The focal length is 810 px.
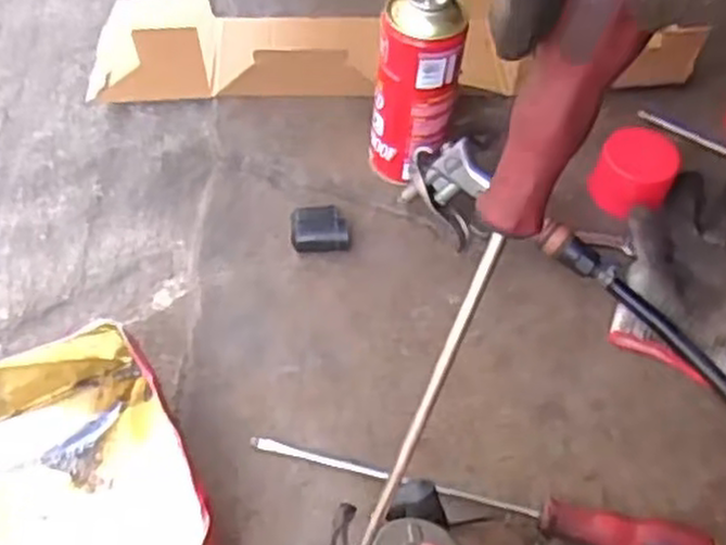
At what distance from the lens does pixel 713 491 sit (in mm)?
566

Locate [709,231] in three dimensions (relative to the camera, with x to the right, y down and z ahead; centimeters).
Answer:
(29.4, -3.5, 69.0)

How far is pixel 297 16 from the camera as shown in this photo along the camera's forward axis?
850 millimetres

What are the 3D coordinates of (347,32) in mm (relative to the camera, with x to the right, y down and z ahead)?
(-16, -257, 866)

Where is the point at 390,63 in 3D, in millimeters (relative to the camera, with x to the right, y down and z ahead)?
(21, -159, 616)

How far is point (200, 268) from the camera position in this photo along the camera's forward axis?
25.46 inches

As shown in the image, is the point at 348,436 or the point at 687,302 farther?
the point at 687,302

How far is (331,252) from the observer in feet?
2.17

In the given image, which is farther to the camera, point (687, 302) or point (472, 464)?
point (687, 302)

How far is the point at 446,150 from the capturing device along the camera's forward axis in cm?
64.5

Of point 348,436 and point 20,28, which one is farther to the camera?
point 20,28

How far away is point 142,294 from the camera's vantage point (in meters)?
0.66

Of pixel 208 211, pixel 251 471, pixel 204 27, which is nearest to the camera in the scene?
pixel 251 471

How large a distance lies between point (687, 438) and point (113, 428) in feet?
1.36

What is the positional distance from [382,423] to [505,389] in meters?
0.10

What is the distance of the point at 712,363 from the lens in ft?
2.00

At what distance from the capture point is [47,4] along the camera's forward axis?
91.3 centimetres

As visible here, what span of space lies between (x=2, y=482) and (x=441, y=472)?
0.993 feet

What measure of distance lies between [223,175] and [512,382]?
30.7cm

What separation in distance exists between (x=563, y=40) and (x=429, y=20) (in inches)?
14.19

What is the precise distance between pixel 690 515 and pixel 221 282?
0.38 m

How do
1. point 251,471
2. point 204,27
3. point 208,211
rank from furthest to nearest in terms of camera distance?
point 204,27 > point 208,211 > point 251,471

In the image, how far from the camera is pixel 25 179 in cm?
74.4
